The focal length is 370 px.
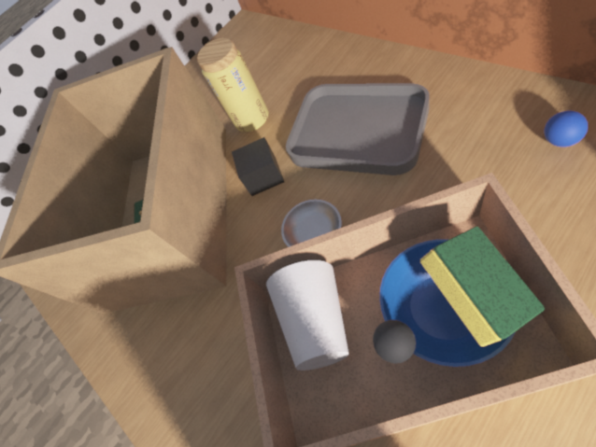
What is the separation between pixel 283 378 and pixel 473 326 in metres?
0.21

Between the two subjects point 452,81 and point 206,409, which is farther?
point 452,81

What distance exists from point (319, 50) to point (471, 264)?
20.51 inches

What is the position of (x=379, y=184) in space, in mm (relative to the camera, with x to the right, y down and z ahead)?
(114, -54, 511)

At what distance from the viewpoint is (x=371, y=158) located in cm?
53.2

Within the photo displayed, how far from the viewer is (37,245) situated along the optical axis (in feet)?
1.48

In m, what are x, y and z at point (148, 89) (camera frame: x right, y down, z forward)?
(-0.227, -0.204, 0.557)

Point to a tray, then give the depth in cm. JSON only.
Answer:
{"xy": [361, 128], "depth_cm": 56.5}

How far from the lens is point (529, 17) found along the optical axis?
47.3cm

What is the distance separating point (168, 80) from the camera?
18.88 inches

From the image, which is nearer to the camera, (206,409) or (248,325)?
(248,325)

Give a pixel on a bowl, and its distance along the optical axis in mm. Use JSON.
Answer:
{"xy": [309, 221], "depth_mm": 509}

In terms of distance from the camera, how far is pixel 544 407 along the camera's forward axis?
0.34 m

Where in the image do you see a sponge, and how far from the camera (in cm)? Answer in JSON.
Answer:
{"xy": [481, 286], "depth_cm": 31.9}

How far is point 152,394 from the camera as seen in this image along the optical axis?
0.46m

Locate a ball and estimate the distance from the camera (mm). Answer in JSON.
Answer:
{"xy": [393, 342], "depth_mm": 334}

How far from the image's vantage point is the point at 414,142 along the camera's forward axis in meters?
0.52

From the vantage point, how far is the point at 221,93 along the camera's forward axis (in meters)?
0.56

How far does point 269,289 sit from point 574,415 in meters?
0.31

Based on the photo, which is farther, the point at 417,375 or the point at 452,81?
the point at 452,81

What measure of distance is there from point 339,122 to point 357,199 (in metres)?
0.15
